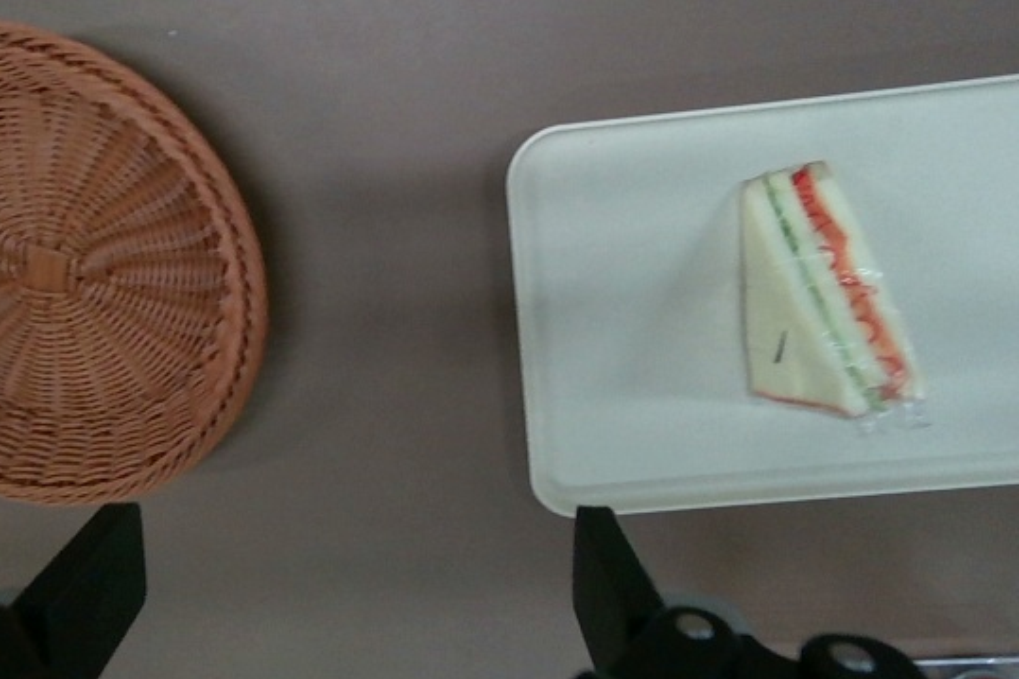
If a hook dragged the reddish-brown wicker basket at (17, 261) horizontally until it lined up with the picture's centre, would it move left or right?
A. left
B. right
B
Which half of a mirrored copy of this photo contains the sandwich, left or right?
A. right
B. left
B
